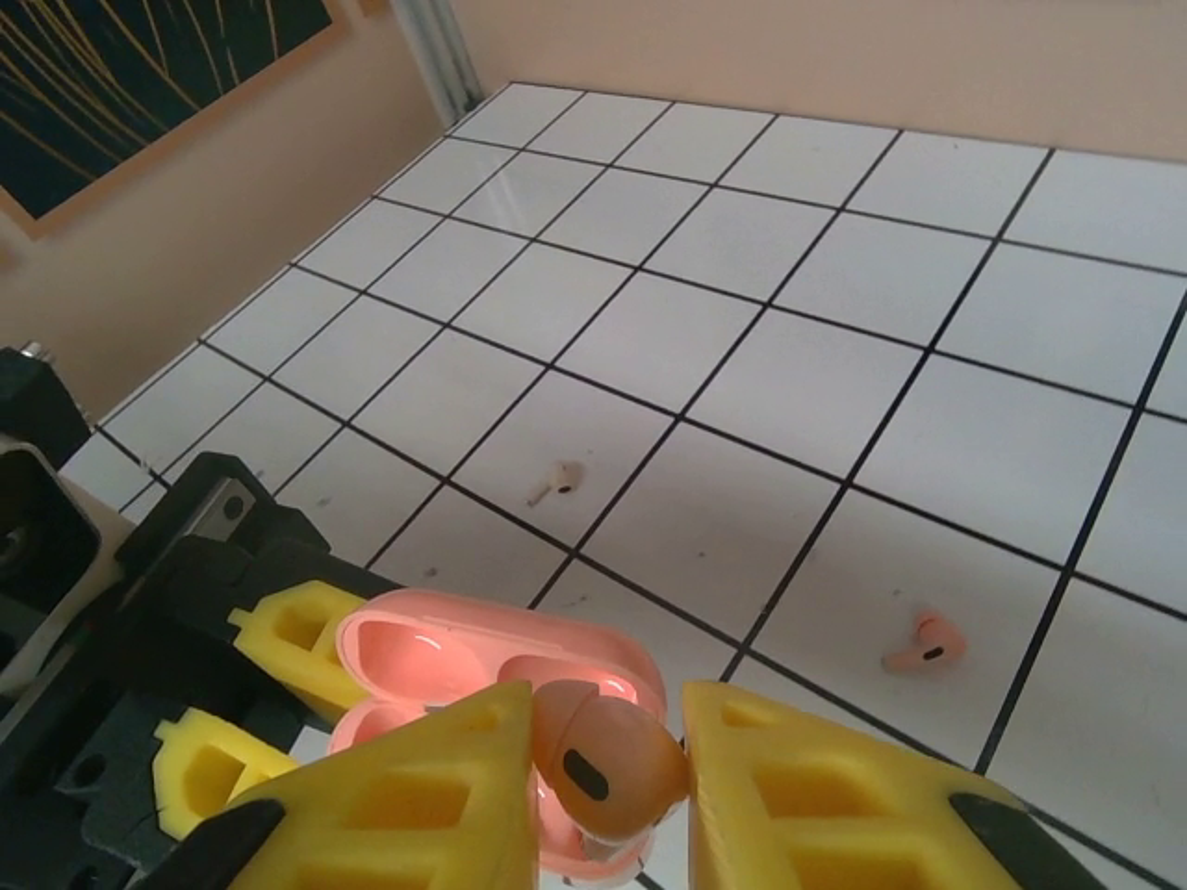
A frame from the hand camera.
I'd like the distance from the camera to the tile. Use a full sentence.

Along the camera's viewing axis, the tile is 408 mm out.

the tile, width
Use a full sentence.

Edge to edge, the tile spans 90 mm.

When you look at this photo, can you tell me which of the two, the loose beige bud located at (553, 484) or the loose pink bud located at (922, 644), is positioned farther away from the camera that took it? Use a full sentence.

When the loose beige bud located at (553, 484) and the loose pink bud located at (922, 644) are compared by camera distance, the farther is the loose beige bud.

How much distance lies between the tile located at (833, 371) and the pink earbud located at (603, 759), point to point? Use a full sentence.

The tile and the pink earbud are 356 mm apart.

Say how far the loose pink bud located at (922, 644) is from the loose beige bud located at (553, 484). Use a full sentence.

The distance from the loose pink bud located at (922, 644) to the loose beige bud located at (553, 484) is 200 mm.

